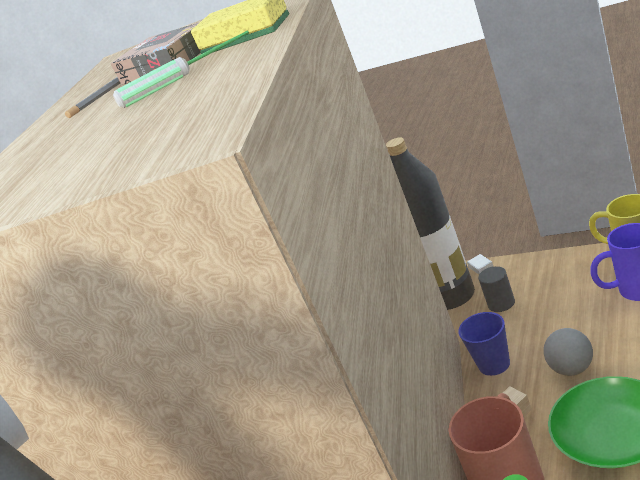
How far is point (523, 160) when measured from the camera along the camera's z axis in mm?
2810

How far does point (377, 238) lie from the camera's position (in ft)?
2.711

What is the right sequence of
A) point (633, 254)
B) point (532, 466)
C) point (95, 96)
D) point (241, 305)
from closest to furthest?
point (241, 305)
point (95, 96)
point (532, 466)
point (633, 254)

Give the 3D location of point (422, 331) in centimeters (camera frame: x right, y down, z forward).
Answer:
(12.8, 11.4, 93.2)

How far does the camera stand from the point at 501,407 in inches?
36.57

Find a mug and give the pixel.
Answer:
(490,433)

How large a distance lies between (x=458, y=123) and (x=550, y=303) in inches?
122.38

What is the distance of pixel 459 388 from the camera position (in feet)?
3.568

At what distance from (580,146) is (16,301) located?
97.13 inches

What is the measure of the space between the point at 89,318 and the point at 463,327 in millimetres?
681

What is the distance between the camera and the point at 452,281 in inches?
49.87

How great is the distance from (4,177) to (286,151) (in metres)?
0.270

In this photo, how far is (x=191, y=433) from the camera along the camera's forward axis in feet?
2.072

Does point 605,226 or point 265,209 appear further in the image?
point 605,226

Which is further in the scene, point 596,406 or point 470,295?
point 470,295

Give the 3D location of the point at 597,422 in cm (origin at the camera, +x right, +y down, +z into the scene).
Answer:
(36.1, 23.7, 97.1)

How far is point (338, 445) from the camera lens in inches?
24.44

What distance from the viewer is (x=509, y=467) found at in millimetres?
870
